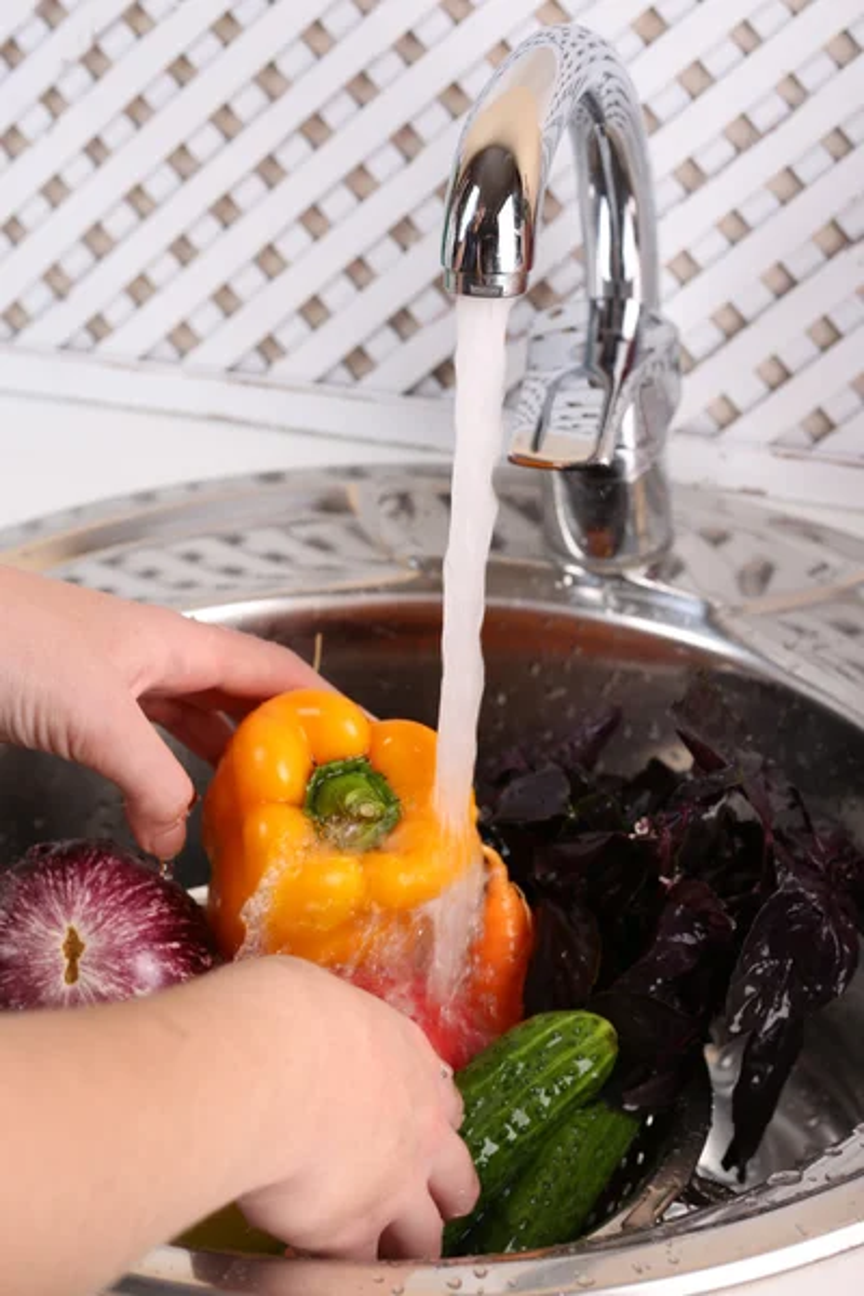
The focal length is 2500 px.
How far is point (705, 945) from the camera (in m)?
0.847
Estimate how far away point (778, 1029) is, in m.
0.828
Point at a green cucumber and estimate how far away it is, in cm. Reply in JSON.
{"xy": [528, 1096], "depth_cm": 80.4}
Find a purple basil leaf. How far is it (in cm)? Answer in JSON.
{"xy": [793, 955], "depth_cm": 83.3}
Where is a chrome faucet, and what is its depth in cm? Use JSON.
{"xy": [599, 333], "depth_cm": 96.1}
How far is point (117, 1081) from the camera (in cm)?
64.6
